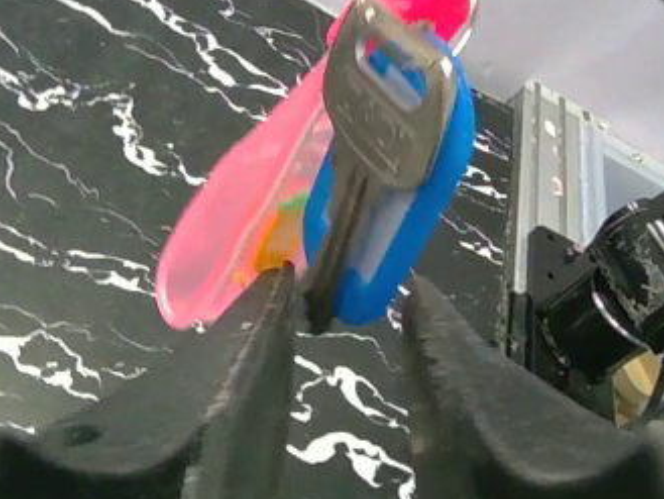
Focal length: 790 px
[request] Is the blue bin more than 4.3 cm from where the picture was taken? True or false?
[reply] I can't tell, because I don't see any blue bin.
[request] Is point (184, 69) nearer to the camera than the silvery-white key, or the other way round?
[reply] The silvery-white key
